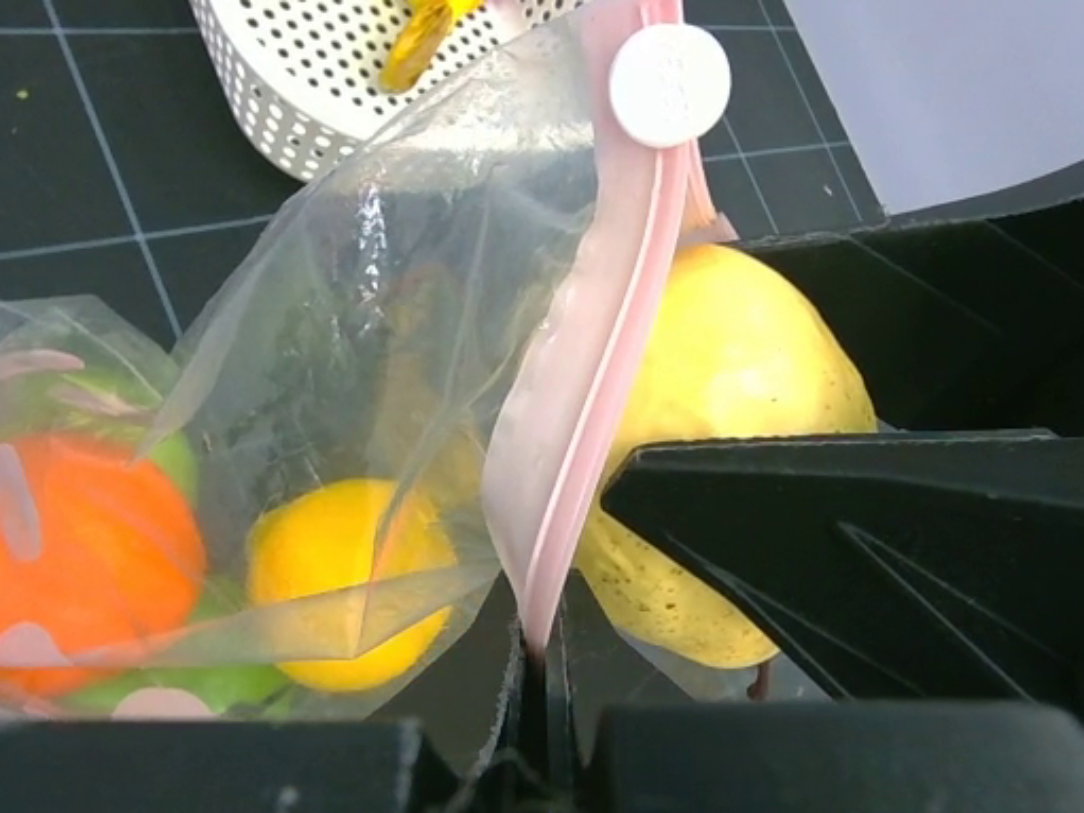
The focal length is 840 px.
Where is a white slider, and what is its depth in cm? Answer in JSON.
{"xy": [667, 83], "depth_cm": 11.3}
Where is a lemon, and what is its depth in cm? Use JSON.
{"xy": [348, 572], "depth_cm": 26.5}
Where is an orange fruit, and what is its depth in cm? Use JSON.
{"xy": [41, 561], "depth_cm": 26.4}
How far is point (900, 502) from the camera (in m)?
0.12
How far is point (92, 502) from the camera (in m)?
0.27
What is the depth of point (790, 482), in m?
0.12
